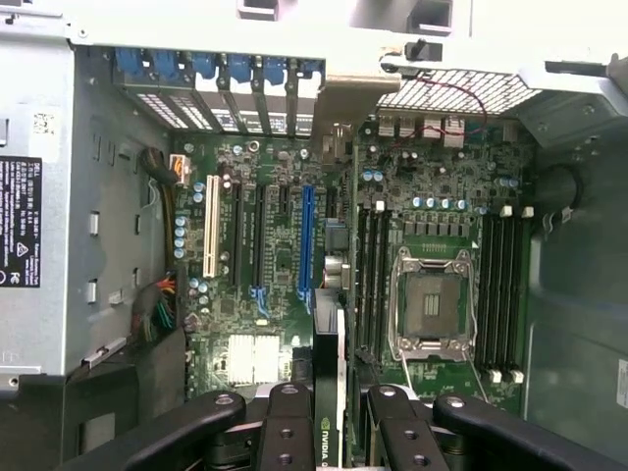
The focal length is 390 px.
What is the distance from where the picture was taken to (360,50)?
7.52 inches

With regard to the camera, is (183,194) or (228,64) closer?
(228,64)

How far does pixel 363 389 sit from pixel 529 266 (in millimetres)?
305

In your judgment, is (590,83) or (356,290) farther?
(356,290)

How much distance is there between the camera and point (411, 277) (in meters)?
0.347

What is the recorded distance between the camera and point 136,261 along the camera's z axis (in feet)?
0.918

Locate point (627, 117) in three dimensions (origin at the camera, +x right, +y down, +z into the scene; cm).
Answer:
(18.0, -7.0, 21.9)

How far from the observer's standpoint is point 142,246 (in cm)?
28.9

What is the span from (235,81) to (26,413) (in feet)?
0.683

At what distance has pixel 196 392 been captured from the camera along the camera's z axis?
340 mm

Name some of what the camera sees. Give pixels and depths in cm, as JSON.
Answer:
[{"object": "open processor socket", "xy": [430, 303], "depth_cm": 34.9}, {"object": "gpu", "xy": [330, 357], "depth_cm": 12.8}]

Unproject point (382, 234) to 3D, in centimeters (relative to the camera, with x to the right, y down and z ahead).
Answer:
(6.1, -0.5, 34.3)

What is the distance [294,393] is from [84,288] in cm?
15.9

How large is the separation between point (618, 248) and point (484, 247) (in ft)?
0.343

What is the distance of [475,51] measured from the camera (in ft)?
0.640

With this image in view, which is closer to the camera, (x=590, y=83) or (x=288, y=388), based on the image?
(x=288, y=388)

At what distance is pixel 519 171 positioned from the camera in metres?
0.352

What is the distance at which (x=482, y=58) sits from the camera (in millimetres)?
195
